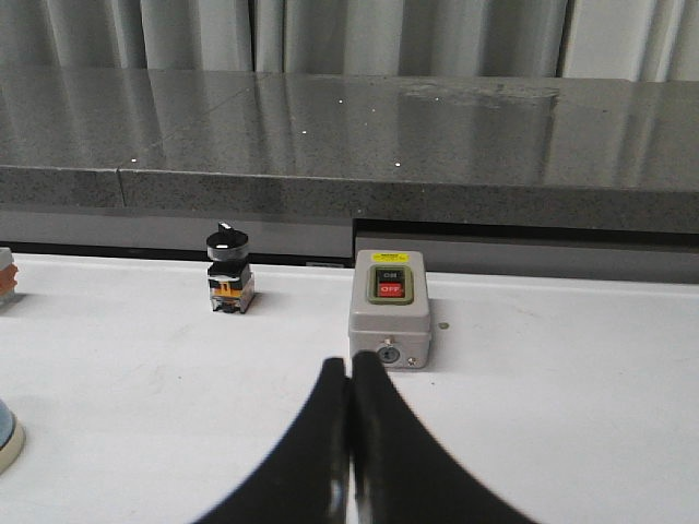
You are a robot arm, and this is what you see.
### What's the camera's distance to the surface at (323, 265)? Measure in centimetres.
54.7

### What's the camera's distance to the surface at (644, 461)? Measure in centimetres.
32.5

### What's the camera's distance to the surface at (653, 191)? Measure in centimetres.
46.7

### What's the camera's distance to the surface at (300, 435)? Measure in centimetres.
8.1

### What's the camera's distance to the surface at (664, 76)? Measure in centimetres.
101.7

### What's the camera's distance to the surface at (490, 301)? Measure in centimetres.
48.5

